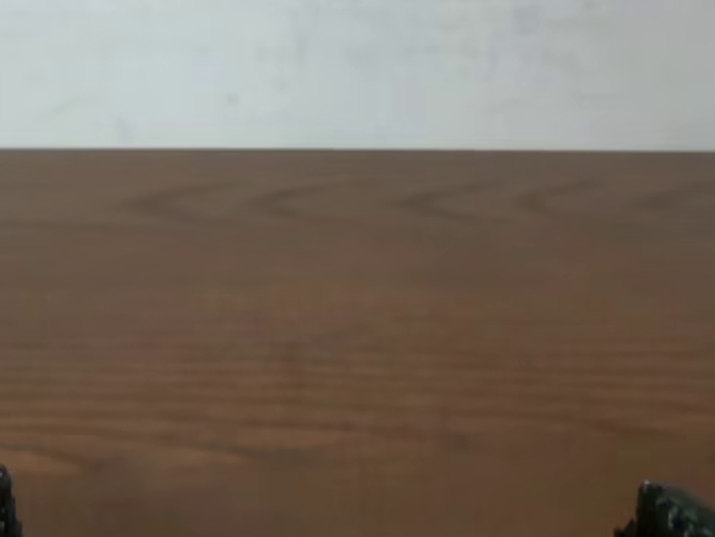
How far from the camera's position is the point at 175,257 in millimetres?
461

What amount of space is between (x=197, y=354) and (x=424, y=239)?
0.194 meters

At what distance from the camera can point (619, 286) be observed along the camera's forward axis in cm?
47.4

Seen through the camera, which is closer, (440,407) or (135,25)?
(440,407)

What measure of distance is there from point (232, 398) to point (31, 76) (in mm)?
354

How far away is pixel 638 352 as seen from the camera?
414mm

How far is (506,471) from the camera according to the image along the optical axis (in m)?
0.328

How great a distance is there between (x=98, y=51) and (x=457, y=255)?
1.057ft

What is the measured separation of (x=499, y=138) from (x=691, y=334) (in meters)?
0.280

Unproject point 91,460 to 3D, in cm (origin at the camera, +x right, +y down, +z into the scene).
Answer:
(-11.8, 8.5, 31.3)

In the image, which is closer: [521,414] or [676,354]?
[521,414]

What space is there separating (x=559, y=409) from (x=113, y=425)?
219 millimetres

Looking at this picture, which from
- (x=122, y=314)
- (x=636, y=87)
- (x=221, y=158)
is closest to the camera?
(x=122, y=314)

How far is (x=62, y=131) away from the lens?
0.582 meters

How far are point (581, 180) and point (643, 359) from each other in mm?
244

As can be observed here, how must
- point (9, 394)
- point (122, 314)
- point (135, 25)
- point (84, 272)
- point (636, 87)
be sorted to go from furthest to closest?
point (636, 87) > point (135, 25) > point (84, 272) > point (122, 314) > point (9, 394)

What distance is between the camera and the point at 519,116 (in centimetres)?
64.5

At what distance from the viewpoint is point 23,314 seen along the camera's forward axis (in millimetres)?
396

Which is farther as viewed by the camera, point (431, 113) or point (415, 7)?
point (431, 113)

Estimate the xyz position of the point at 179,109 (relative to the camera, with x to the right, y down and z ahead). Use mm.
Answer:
(-147, -131, 589)

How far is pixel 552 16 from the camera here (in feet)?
1.982

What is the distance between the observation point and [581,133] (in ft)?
2.181

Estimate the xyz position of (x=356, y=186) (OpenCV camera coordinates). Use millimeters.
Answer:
(-1, -64, 568)
